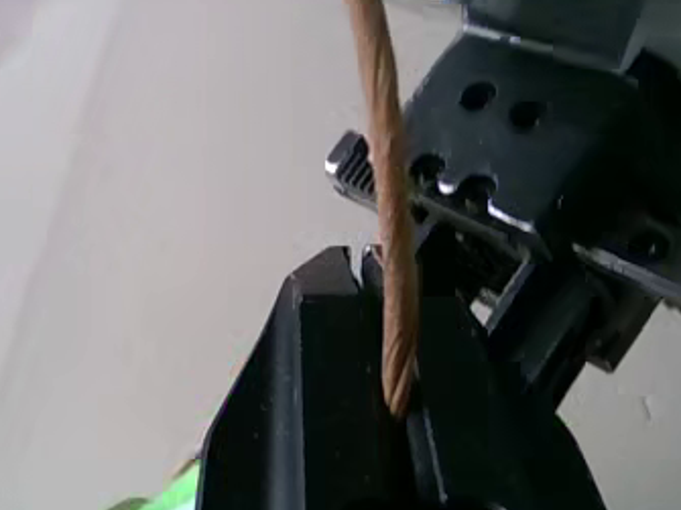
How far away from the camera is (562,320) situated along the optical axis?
122mm

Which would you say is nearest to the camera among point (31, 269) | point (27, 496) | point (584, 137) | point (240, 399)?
point (240, 399)

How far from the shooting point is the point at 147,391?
255 millimetres

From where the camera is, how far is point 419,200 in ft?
0.41

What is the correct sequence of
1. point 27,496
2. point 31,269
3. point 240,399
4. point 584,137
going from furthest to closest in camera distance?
point 31,269 → point 27,496 → point 584,137 → point 240,399

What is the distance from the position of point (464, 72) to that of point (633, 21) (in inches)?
1.06

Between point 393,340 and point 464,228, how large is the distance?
2.35 inches

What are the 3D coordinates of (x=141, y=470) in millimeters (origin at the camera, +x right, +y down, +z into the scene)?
(-58, 63, 234)

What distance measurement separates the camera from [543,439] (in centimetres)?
6.6

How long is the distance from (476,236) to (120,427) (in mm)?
159

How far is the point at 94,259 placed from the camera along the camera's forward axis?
11.83 inches

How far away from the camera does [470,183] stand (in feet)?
0.40

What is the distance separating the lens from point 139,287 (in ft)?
0.95

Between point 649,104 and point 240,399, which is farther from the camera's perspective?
point 649,104

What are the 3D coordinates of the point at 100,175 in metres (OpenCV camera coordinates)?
(-0.102, -0.034, 0.335)

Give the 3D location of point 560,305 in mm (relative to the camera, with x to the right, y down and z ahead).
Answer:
(32, 8, 122)

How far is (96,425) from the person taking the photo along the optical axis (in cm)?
24.6

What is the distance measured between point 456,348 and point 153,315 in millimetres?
220

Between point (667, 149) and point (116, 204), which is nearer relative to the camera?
point (667, 149)

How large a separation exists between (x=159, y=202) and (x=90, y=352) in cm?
7.7

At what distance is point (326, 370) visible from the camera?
6.7 centimetres

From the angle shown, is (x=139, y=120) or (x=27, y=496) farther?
(x=139, y=120)
